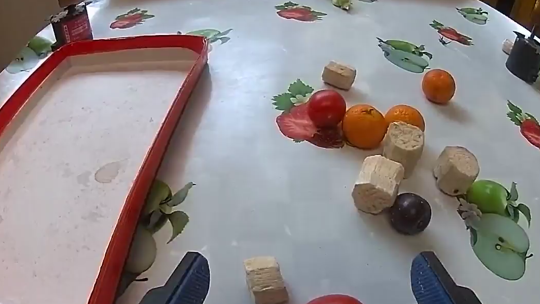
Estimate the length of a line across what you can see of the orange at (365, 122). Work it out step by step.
Actual size ≈ 3.3 cm
Opposite edges: (356, 146), (372, 106)
Size in the image = √((372 − 356)² + (146 − 106)²) = 43 px
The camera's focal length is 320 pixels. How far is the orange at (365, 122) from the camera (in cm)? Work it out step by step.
Distance from the camera = focal length × actual size / size in the image = 320 × 3.3 / 43 = 24.6 cm
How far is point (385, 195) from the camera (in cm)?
18.8
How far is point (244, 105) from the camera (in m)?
0.27
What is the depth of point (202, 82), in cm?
29.0
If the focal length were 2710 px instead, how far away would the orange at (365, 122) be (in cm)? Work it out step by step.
Distance from the camera = focal length × actual size / size in the image = 2710 × 3.3 / 43 = 208.0 cm
